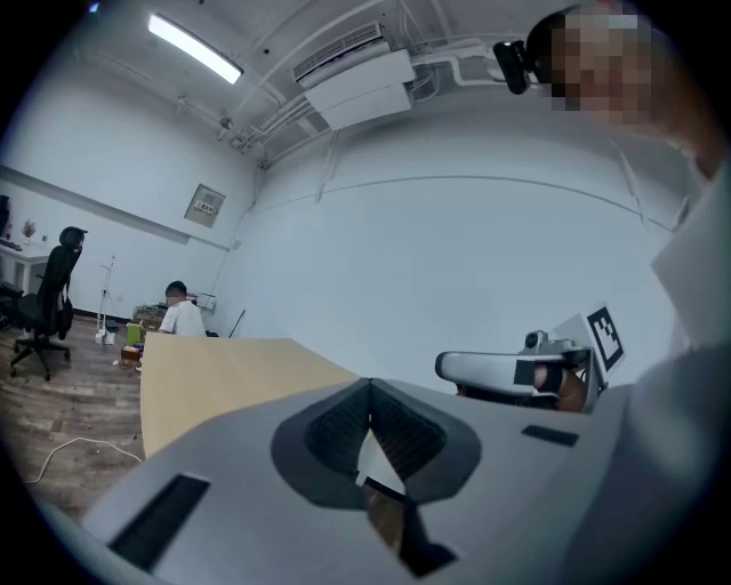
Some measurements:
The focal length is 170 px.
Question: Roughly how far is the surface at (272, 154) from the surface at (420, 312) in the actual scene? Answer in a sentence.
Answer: Measured in 3D, the distance from the surface at (272, 154) to the surface at (420, 312) is 3.158 m.

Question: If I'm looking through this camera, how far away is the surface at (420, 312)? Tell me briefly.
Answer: The surface at (420, 312) is at a depth of 0.914 m.

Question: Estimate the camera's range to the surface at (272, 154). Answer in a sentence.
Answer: The z-distance from the camera to the surface at (272, 154) is 2.103 m.

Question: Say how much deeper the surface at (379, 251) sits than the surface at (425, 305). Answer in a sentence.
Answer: The surface at (379, 251) is farther from the camera than the surface at (425, 305) by 0.190 m.

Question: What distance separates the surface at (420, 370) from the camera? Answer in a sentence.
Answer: The camera sees the surface at (420, 370) at a depth of 0.851 m.

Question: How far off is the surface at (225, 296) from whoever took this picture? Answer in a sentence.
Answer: The camera's distance to the surface at (225, 296) comes out to 2.110 m.

